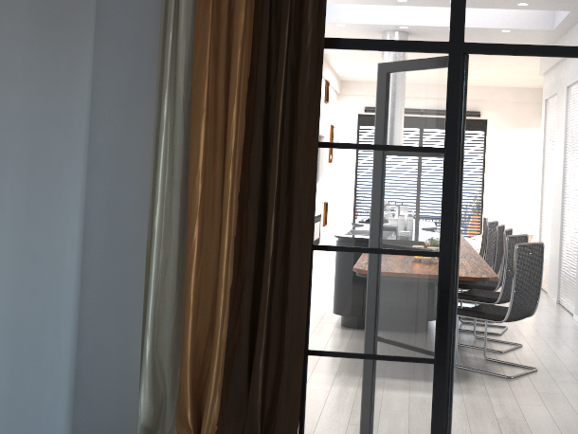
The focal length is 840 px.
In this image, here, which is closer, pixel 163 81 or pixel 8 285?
pixel 8 285

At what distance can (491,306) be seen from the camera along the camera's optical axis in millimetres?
6844

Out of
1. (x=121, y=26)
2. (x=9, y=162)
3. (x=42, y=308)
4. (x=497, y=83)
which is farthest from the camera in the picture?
(x=497, y=83)

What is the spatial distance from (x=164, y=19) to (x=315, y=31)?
0.75 meters

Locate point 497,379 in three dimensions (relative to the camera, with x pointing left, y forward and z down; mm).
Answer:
(-1560, 6287, 1210)

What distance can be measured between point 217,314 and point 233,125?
0.87 m

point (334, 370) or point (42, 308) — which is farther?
point (334, 370)

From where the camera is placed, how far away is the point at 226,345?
3977 millimetres

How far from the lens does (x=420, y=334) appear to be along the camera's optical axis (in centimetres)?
416

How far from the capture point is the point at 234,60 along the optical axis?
389 centimetres

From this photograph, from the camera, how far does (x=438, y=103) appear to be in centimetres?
409

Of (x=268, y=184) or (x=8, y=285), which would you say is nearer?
(x=8, y=285)

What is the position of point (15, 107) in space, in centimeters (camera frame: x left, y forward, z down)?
(108, 337, -44)

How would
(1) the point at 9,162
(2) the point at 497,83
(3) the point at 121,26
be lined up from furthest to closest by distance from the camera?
(2) the point at 497,83 → (3) the point at 121,26 → (1) the point at 9,162

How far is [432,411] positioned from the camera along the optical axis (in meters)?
4.15

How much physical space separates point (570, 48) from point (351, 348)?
182 centimetres

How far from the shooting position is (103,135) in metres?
4.12

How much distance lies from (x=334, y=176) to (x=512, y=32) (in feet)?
3.71

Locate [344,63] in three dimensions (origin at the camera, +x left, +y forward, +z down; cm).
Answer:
(-28, 415, -76)

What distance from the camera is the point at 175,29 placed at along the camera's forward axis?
400 cm

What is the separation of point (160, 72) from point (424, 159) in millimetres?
1347

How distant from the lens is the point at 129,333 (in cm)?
414

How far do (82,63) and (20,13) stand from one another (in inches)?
25.8
